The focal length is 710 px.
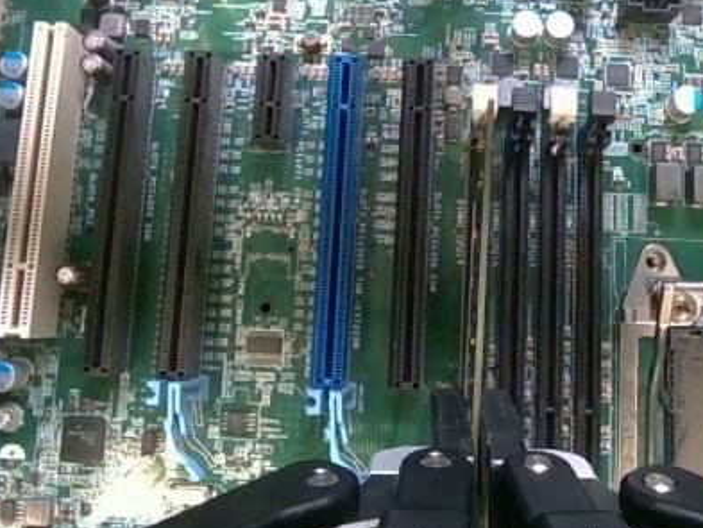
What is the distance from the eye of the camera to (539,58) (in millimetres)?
194

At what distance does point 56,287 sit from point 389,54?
111 mm

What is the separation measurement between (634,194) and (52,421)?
0.17m

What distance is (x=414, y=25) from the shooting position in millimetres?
198

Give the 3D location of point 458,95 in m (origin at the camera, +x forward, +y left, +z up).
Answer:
(0.194, -0.030, 0.047)

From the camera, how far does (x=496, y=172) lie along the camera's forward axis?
191 millimetres

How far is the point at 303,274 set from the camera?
19.6 cm

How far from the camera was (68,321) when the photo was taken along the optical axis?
7.91 inches

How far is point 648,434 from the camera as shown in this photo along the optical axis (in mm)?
182

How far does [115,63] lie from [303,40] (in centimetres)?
5.2

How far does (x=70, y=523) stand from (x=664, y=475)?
0.16 m

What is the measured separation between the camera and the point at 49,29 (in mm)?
192

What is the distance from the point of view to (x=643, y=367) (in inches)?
7.23

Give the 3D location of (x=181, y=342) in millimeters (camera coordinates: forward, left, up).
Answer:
(190, 44, -20)

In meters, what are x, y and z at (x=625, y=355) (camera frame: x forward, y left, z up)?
(0.184, -0.073, -0.024)

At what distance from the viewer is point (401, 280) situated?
0.621ft

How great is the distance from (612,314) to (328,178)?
0.09 m

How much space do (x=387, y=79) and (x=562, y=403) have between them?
10.1 centimetres
